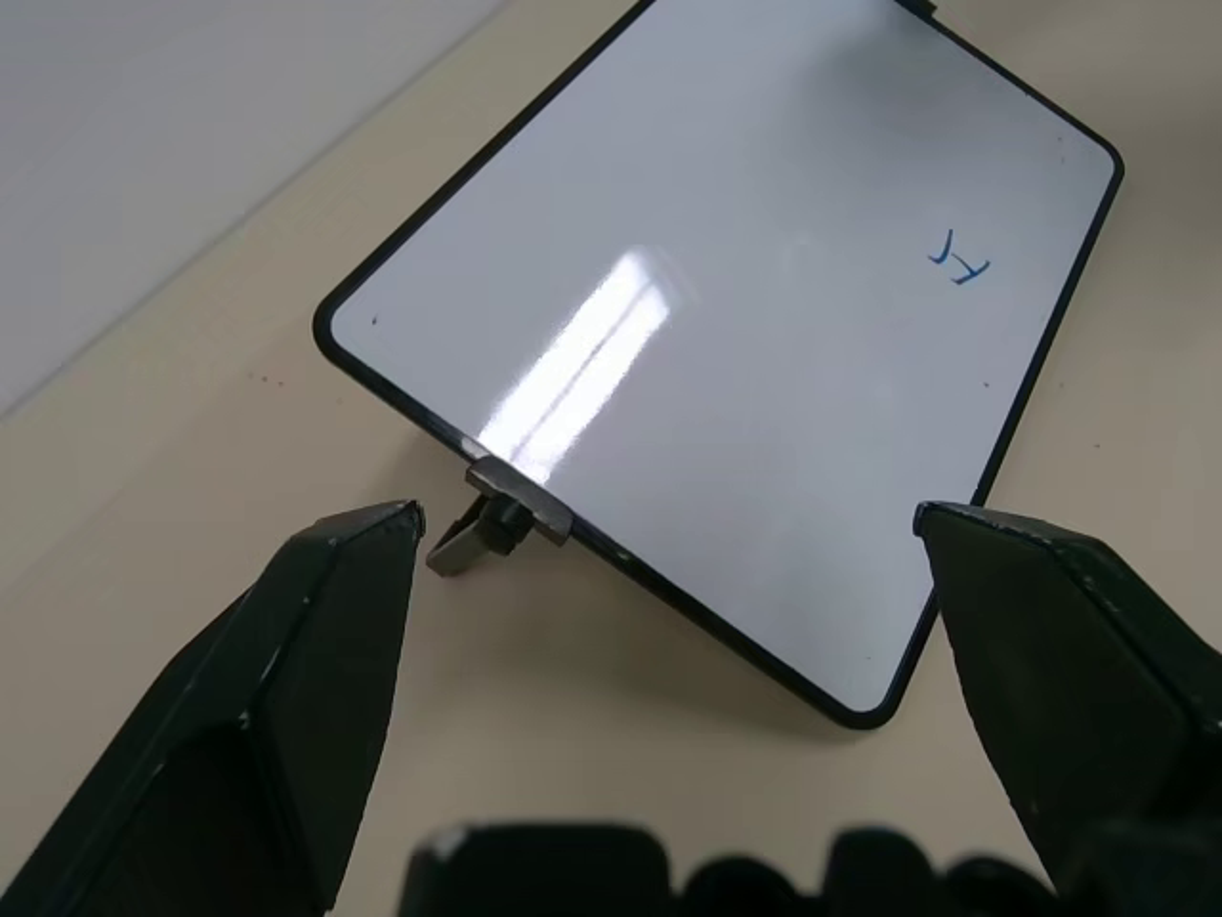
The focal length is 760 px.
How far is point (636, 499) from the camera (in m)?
0.205
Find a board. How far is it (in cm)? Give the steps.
Position in the image: (745, 291)
Edges: (521, 114), (1001, 452)
Span in pixels = √((1001 - 521)² + (452 - 114)²) = 587 px
Real span ≈ 18.1 cm
Depth = focal length · real span / span in pixels = 760 · 18.1 / 587 = 23.4 cm
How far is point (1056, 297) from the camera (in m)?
0.265
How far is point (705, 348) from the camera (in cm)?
22.4
